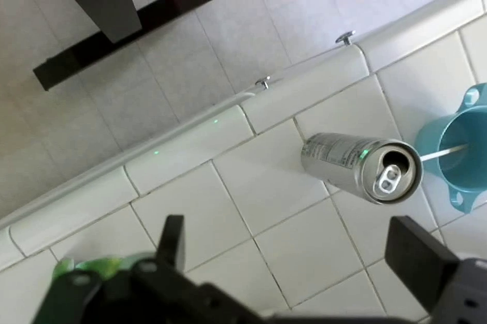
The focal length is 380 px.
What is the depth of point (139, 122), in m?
1.356
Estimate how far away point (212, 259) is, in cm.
47.7
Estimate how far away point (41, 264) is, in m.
0.458
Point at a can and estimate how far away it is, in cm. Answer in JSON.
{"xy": [344, 160], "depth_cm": 34.4}
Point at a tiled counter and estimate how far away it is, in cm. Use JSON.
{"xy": [277, 176], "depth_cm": 46.4}
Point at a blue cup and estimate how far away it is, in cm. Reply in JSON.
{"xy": [484, 140], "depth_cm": 44.3}
